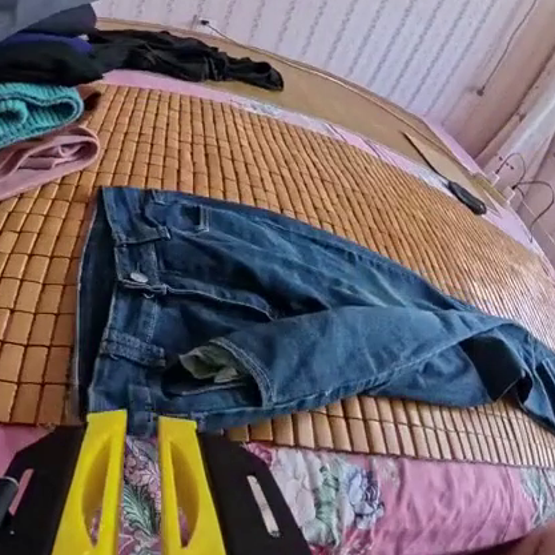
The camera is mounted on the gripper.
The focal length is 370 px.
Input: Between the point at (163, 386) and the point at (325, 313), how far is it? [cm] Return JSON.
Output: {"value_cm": 20.2}
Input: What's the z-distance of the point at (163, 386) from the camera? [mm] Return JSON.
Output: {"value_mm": 317}
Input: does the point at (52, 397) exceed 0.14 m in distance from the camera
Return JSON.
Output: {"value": true}
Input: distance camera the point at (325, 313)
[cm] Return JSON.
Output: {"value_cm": 43.3}
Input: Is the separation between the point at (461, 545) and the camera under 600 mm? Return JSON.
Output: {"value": true}
